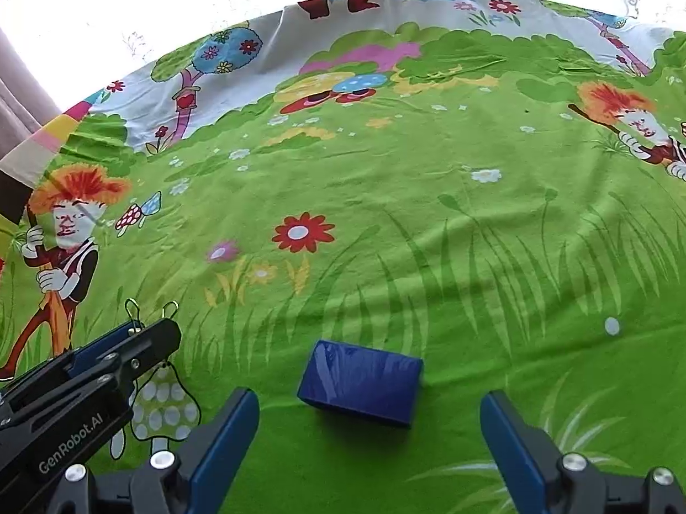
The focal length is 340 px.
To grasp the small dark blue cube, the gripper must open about 3cm.
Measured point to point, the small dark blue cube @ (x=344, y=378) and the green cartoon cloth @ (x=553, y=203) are 17cm apart.
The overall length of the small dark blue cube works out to 5cm.
